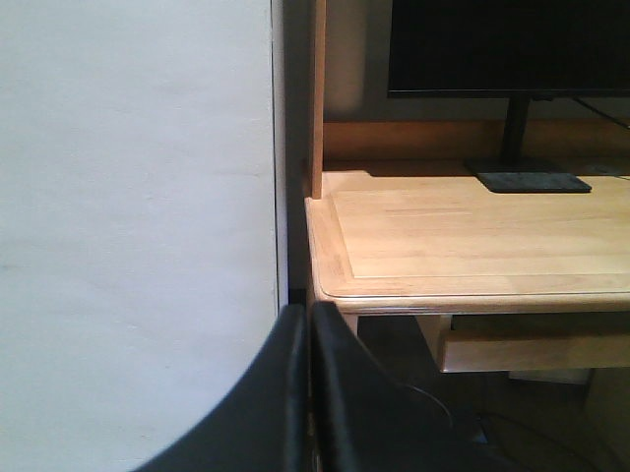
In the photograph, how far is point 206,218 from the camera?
32.05 inches

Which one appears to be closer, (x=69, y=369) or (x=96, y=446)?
(x=69, y=369)

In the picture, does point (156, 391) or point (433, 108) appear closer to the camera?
point (156, 391)

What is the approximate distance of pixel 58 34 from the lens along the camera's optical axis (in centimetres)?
69.4

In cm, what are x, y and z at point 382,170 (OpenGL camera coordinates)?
(15.2, 8.7, -94.9)

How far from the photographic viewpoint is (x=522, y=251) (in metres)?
0.640

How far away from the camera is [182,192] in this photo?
794mm

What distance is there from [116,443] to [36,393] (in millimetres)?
188

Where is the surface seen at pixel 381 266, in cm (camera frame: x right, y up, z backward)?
(9.5, -6.4, -60.0)

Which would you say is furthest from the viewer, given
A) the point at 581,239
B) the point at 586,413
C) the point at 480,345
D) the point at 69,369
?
the point at 586,413

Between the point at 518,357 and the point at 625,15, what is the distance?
23.71 inches

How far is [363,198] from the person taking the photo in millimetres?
813

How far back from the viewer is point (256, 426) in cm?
6.8

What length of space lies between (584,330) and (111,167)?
0.696 m

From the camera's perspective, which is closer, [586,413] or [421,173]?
[421,173]

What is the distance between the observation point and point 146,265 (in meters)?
0.843

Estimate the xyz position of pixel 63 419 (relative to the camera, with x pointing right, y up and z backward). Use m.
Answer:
(-0.472, -0.401, -0.965)

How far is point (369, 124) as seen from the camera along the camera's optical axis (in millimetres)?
997

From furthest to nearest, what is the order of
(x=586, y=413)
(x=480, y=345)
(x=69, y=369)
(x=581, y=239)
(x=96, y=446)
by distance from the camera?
(x=586, y=413) → (x=96, y=446) → (x=69, y=369) → (x=581, y=239) → (x=480, y=345)

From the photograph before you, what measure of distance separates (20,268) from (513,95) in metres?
0.896

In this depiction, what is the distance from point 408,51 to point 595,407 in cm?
114.0

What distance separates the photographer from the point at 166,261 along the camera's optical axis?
841 millimetres

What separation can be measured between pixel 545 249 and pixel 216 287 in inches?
20.84
